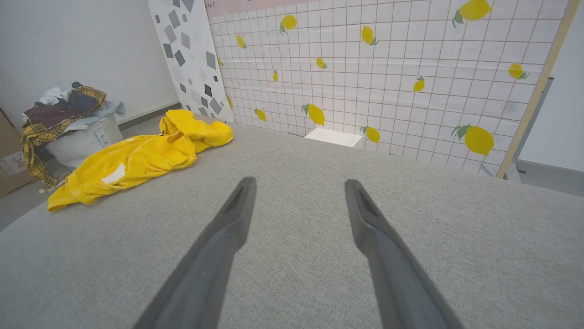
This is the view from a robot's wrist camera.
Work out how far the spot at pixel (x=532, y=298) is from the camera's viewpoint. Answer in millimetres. 165 mm.
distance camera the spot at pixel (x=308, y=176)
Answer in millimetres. 332 mm.
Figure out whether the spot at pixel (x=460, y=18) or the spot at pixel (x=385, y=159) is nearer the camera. The spot at pixel (x=385, y=159).
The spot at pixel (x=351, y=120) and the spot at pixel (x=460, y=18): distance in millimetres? 444 mm.
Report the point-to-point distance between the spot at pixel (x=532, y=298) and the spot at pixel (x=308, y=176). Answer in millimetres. 250 mm.
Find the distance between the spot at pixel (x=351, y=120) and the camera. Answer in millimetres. 908 mm.
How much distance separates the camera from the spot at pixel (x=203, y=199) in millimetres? 308 mm.
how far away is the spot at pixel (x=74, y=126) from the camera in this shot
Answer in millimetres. 1089 mm.
